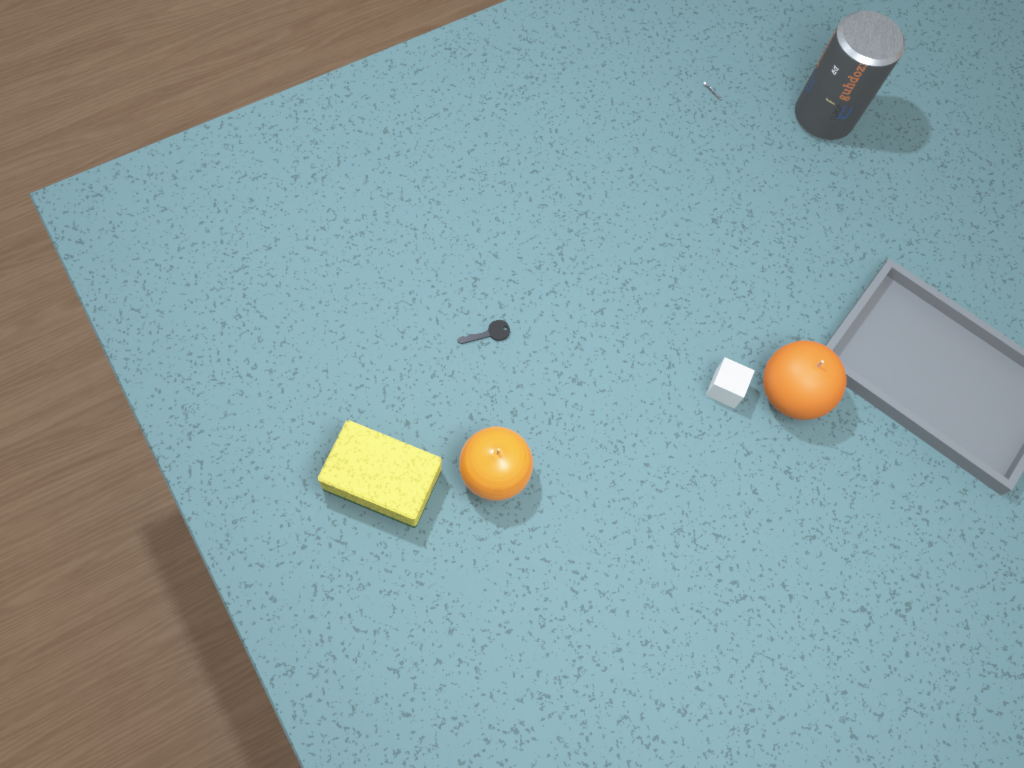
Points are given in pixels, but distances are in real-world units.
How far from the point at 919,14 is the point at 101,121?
1558mm

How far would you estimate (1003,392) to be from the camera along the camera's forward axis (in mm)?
883

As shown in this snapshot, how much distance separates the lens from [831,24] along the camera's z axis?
1.040 meters

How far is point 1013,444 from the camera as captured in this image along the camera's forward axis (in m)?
0.864

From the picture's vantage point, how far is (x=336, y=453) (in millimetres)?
780

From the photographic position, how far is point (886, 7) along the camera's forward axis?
1055mm

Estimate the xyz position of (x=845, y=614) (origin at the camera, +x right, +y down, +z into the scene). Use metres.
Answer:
(0.286, 0.197, 0.797)

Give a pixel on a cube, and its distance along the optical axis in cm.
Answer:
(730,383), 83.7 cm

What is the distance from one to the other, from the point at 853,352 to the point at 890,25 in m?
0.313

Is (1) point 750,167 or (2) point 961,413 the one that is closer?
(2) point 961,413

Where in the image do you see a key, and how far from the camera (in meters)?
[491, 332], 0.867 meters

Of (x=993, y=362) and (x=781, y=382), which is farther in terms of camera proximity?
(x=993, y=362)

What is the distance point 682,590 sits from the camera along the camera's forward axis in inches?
31.28

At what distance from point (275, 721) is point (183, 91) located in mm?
1274

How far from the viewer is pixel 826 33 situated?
103.4 cm

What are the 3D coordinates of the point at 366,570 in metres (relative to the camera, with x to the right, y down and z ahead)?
(-0.122, 0.157, 0.782)

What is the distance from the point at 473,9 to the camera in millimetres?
2081

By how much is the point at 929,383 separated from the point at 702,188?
0.290 metres

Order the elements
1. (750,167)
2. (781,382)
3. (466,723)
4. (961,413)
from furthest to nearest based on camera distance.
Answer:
(750,167)
(961,413)
(781,382)
(466,723)
